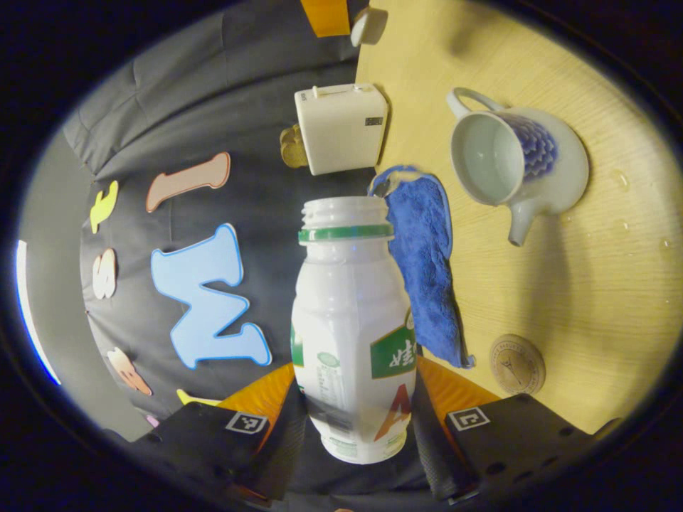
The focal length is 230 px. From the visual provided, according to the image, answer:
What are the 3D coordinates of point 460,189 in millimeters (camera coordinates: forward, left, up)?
(210, -128, 82)

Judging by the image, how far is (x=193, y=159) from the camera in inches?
18.80

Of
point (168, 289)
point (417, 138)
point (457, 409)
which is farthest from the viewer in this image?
point (168, 289)

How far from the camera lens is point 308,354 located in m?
0.084

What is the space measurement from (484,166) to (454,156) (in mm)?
20

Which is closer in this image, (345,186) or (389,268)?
(389,268)

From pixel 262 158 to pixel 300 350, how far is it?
505 millimetres

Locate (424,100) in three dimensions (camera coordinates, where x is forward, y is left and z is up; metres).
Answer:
(0.195, -0.096, 0.213)

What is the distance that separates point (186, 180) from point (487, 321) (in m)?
0.716

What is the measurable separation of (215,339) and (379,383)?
1.502 feet

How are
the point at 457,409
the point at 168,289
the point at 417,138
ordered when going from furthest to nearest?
the point at 168,289, the point at 417,138, the point at 457,409

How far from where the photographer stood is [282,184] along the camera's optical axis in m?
0.448

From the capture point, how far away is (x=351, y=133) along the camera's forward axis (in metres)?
0.314

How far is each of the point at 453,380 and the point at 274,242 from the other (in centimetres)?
40.3

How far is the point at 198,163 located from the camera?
473 millimetres

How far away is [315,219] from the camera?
0.086 m

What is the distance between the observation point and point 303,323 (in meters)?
0.086

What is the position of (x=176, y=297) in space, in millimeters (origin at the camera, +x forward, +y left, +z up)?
(423, 395, -110)

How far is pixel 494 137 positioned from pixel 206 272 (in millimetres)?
518

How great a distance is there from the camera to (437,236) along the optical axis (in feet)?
0.875

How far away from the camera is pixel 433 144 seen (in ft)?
0.746

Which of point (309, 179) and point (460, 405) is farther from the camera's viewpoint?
point (309, 179)

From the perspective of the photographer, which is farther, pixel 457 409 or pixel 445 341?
pixel 445 341
